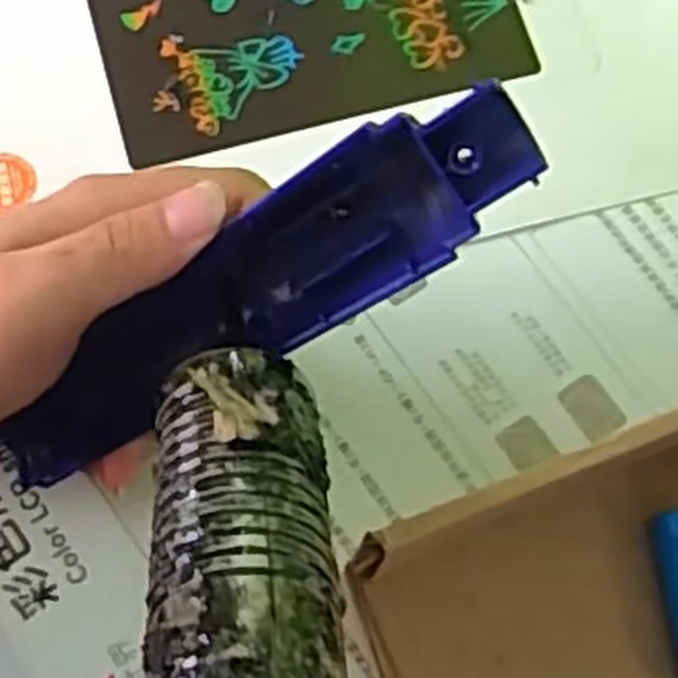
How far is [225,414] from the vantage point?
0.224 m

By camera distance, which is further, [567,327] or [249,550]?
[567,327]

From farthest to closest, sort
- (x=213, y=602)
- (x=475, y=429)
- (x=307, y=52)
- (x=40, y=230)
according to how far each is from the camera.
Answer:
(x=307, y=52) → (x=475, y=429) → (x=40, y=230) → (x=213, y=602)

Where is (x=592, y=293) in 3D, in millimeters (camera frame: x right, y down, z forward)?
(84, -15, 358)

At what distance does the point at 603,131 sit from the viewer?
0.377 meters

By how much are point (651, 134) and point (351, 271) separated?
15.7cm

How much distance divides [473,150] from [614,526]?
135mm

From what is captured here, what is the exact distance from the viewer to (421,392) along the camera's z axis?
1.119 feet

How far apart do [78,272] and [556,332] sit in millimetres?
166

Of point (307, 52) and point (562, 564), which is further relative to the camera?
point (307, 52)

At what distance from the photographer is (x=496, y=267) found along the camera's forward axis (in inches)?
14.06

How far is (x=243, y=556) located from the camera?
20.0cm

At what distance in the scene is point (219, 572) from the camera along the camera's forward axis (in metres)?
0.197

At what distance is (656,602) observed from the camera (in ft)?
1.065

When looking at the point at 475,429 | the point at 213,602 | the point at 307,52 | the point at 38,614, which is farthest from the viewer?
the point at 307,52

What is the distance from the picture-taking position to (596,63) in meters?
0.388

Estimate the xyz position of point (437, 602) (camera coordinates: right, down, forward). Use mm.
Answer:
(30, 79, 314)

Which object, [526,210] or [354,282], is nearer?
[354,282]

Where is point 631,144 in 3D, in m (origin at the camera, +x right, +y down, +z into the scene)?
(0.100, -0.066, 0.377)

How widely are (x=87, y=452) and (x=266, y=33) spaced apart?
168 millimetres

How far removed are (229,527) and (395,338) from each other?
0.150 m

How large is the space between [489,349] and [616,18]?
13.6cm

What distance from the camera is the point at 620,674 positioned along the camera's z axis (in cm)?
31.7
